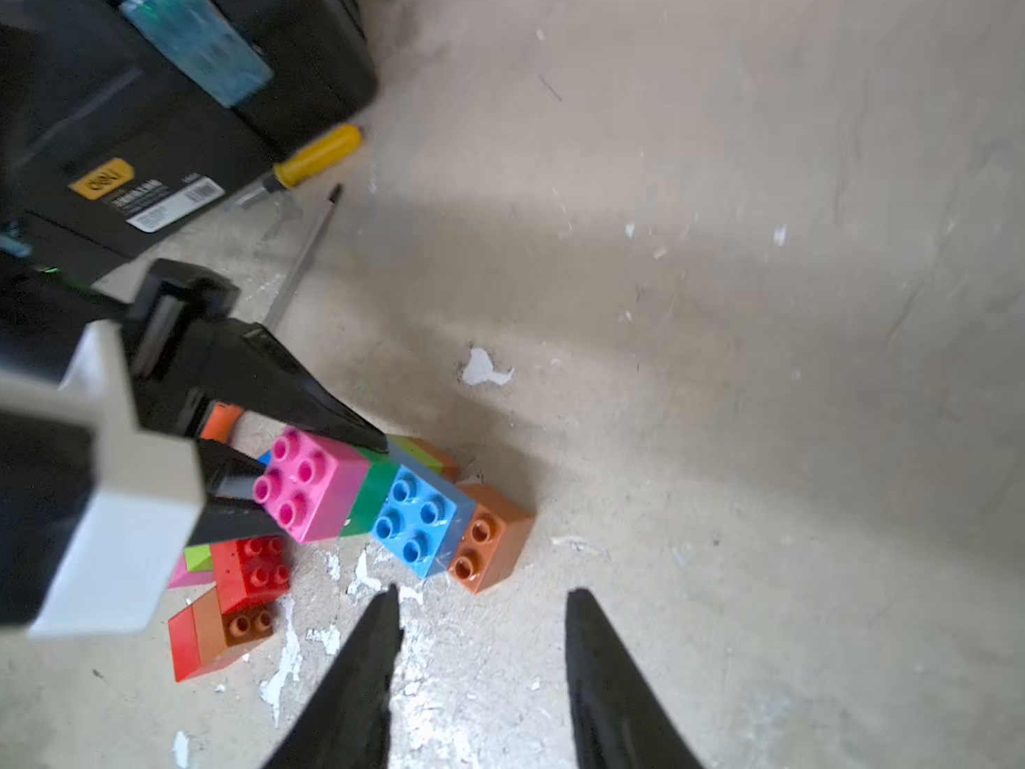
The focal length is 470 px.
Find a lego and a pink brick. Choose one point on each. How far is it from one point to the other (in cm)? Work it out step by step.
Lego: at (250, 562), depth ≈ 26.3 cm
Pink brick: at (306, 489), depth ≈ 17.6 cm
Gap across the image ≈ 8.9 cm
Depth gap = 26.3 − 17.6 = 8.7 cm
Total distance = √(gap across the image² + depth gap²) = √(8.9² + 8.7²) = 12.4 cm
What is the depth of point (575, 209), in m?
0.280
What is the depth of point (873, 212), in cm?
21.9
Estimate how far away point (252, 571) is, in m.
0.258
